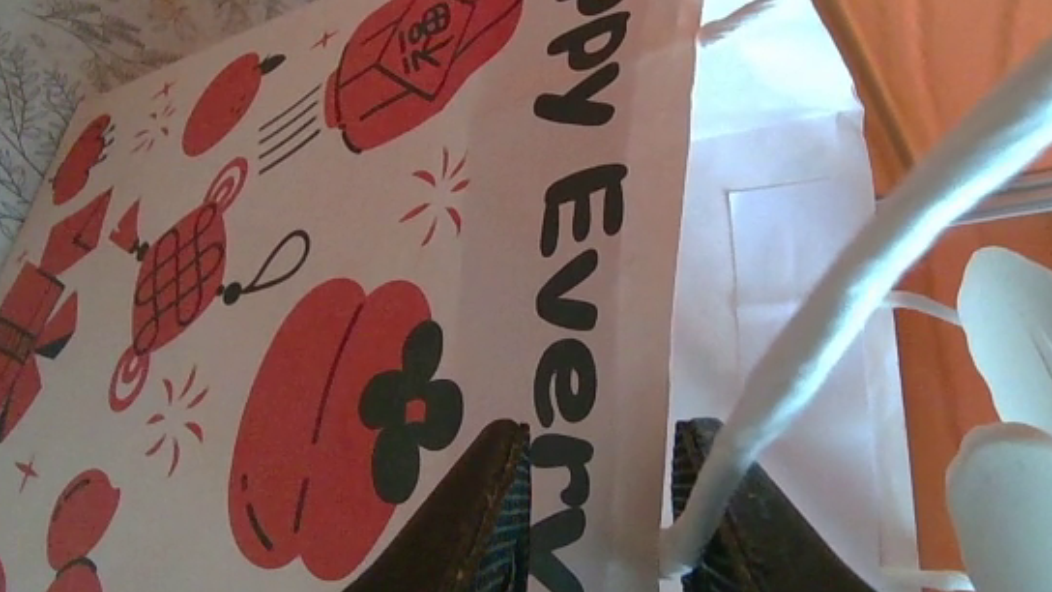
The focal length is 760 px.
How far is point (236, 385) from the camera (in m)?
0.16
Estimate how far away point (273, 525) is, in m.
0.14
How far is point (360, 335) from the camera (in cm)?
14.3
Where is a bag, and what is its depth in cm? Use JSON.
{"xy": [372, 231], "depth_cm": 15.2}
